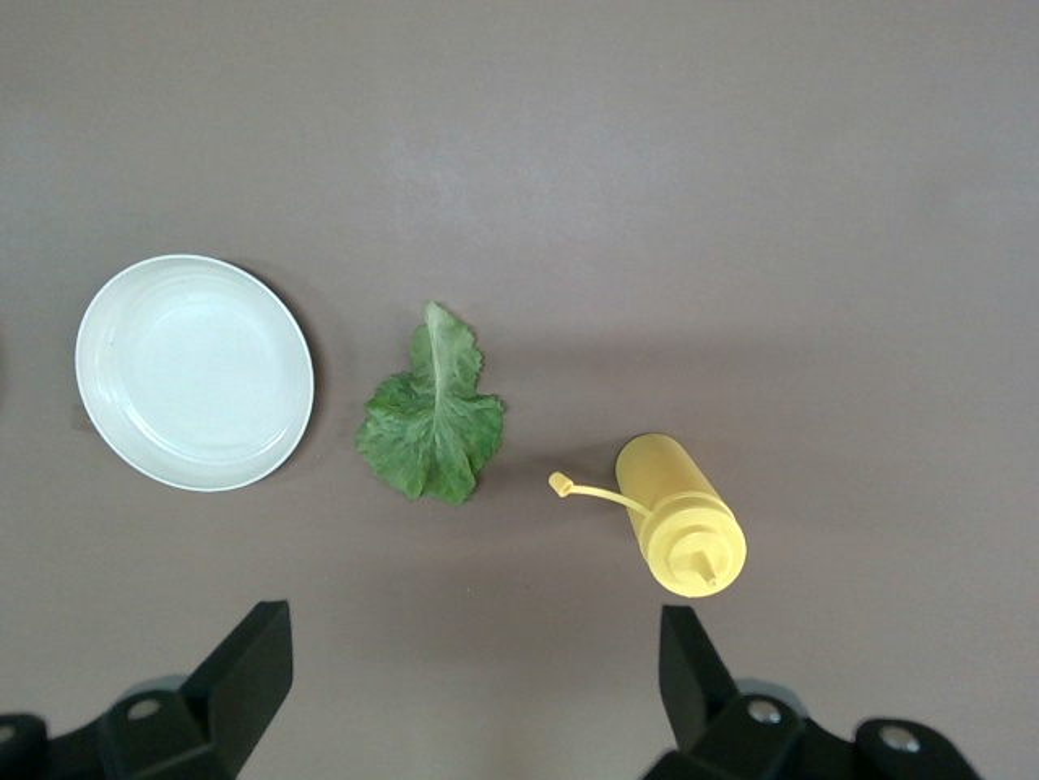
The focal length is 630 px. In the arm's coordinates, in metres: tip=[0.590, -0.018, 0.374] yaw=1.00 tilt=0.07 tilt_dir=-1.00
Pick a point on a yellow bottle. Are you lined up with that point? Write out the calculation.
Yellow bottle: at (687, 532)
Where the gripper would land: (519, 382)
Offset right in the image ≈ 0.106 m
Offset up in the image ≈ -0.065 m
Image right, in the arm's axes = (cos(yaw), sin(yaw)) = (cos(1.00), sin(1.00)) = (0.540, 0.841)
Image up, in the arm's axes = (-sin(yaw), cos(yaw)) = (-0.841, 0.540)
Move = offset right × image right + offset up × image up = 0.106 × (0.540, 0.841) + (-0.065) × (-0.841, 0.540) = (0.112, 0.054) m
Target = tip + move = (0.590, -0.018) + (0.112, 0.054) = (0.702, 0.036) m
Length of the move = √(0.112² + 0.054²) = 0.124 m
Lined up (within 0.02 m)? 0.124 ≥ 0.02, so no
